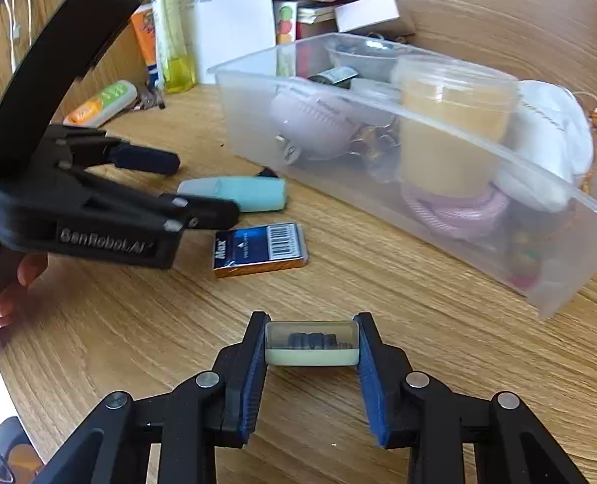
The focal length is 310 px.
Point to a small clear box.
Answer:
[312,344]

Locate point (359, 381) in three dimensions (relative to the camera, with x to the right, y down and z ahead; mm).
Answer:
(25, 59, 118)

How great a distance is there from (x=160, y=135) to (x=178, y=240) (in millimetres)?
206

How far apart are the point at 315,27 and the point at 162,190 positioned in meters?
0.236

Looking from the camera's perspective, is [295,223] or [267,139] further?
[267,139]

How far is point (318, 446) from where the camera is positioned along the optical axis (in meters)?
0.100

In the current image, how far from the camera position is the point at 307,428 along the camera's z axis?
0.106 metres

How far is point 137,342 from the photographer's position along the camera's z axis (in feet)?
0.432

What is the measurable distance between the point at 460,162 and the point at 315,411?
12.2 cm

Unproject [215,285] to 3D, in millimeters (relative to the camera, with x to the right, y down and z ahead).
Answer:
(-43, 23, 154)

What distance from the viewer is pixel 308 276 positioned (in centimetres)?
15.6

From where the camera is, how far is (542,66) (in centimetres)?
22.6

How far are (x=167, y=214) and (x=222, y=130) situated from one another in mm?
169

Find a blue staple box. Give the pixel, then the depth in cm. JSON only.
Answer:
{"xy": [260, 247], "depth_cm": 16.1}

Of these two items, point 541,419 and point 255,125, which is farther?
point 255,125

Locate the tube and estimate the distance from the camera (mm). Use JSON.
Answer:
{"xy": [240, 193], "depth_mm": 179}

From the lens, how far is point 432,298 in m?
0.143

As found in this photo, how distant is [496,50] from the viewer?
251 millimetres

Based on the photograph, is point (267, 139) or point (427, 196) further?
point (267, 139)

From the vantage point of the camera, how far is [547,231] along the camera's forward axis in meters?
0.103
